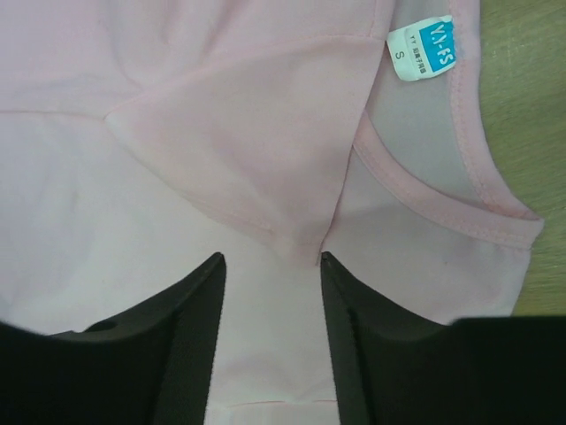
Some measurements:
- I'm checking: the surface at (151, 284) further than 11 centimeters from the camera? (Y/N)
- Y
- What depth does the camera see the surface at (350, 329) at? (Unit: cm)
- 8.1 centimeters
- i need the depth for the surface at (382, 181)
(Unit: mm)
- 184 millimeters
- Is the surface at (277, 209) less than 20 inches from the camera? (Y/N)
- Y
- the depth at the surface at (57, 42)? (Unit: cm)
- 24.0 centimeters
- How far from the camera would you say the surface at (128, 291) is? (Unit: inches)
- 10.8 inches
